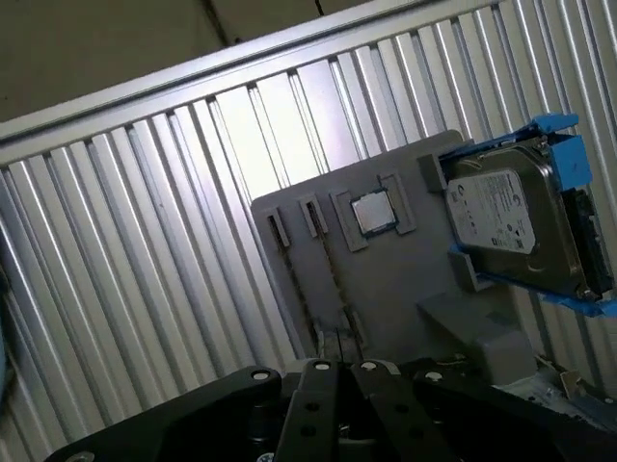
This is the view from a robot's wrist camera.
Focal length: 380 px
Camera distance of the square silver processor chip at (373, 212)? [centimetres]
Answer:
approx. 34.1 cm
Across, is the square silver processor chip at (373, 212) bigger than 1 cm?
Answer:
yes
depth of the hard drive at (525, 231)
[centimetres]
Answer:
approx. 24.5 cm
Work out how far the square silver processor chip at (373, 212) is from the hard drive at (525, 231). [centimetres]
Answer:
approx. 12.8 cm
